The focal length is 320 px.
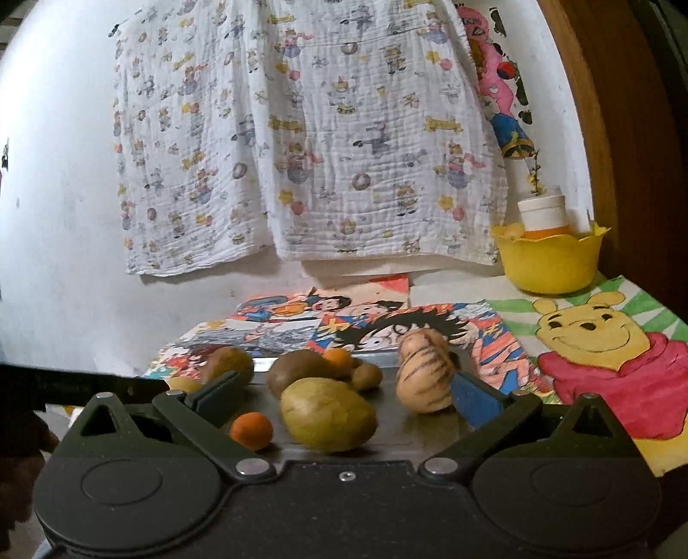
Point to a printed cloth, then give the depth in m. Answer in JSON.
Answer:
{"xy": [300, 142], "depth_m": 0.581}

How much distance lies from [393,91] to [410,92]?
0.107ft

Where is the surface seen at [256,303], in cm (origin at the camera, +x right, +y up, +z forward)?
(-20.0, -1.5, 68.7)

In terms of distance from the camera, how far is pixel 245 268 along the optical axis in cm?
72.6

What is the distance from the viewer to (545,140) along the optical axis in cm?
49.9

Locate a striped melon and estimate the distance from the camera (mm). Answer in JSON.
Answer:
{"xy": [425, 376], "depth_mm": 236}

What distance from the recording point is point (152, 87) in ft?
2.032

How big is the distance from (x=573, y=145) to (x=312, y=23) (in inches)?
23.58

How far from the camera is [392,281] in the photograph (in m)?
0.648

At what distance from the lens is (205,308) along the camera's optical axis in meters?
0.785

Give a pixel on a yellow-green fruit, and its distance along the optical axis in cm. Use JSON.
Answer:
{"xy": [328, 415], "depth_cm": 20.3}

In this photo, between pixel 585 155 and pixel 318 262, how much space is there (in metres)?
0.584

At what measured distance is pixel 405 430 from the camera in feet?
0.777

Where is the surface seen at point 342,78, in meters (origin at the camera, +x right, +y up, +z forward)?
(-0.011, 0.433, 0.535)

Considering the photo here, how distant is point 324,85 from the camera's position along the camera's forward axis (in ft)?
1.792

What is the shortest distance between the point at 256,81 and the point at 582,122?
25.36 inches

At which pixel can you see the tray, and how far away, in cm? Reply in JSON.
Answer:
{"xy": [412, 425], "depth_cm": 24.1}

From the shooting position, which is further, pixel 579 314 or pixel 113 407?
pixel 579 314

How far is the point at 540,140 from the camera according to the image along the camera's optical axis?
50.2 cm

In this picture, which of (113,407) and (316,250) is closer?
(113,407)

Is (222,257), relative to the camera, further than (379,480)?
Yes
